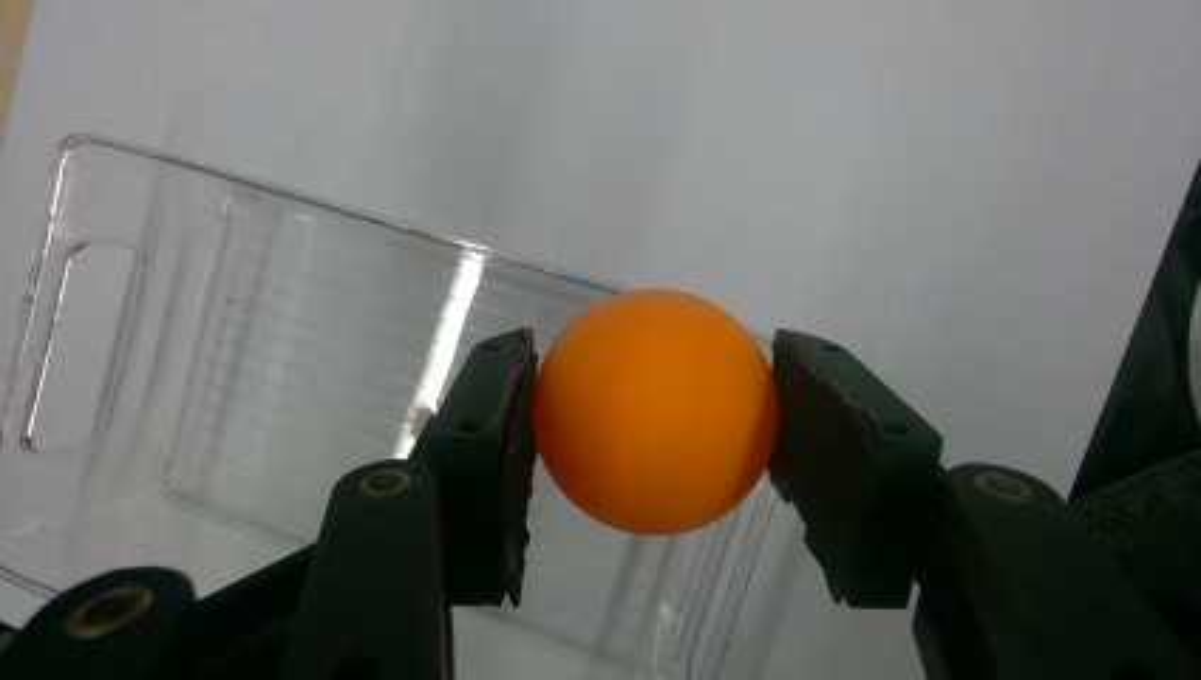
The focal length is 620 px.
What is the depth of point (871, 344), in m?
0.248
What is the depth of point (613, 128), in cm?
25.8
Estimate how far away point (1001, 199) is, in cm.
23.8
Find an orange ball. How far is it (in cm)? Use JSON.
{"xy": [655, 386], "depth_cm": 7.8}
